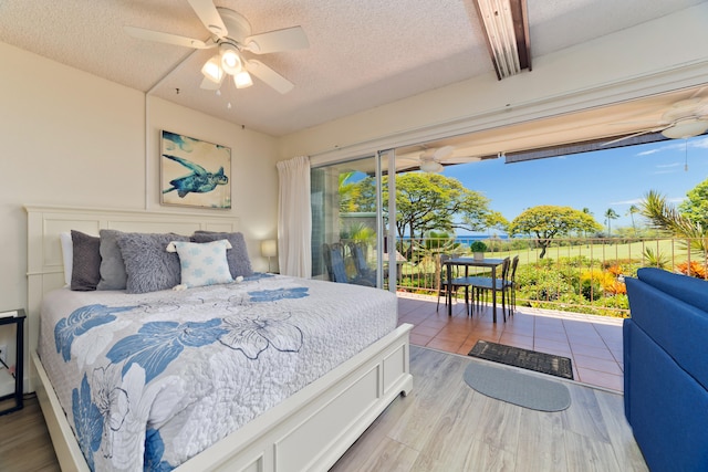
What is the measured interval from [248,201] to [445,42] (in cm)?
286

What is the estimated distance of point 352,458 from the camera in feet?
4.60

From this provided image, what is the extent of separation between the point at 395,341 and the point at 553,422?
3.38 ft

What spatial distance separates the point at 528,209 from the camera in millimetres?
6039

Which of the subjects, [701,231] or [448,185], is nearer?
[701,231]

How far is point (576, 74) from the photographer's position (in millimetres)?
2170

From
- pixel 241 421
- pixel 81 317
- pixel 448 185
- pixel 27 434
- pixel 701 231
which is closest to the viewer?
pixel 241 421

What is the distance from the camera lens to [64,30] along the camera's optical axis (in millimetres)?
1938

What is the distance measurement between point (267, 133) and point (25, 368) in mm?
3355

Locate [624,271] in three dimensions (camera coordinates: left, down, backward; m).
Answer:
(-3.93, 0.51, -4.04)

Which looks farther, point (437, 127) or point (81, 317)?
point (437, 127)

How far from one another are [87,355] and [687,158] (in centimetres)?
722

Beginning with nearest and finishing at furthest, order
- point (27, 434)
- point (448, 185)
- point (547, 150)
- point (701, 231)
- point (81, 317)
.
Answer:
point (81, 317), point (27, 434), point (701, 231), point (547, 150), point (448, 185)

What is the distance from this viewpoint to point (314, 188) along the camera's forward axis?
3.87 m

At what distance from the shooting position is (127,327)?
114cm

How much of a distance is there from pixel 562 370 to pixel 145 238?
11.5 feet

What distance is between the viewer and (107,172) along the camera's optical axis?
8.38ft

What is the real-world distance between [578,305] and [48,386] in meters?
5.56

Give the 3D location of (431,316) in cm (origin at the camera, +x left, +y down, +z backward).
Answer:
(-107, 111, -382)

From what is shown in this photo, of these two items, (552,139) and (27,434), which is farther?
(552,139)

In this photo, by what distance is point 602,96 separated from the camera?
6.88 feet

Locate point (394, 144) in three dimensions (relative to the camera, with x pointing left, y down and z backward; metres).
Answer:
(-0.45, -1.02, -3.09)

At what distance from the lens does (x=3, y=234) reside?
6.78 ft
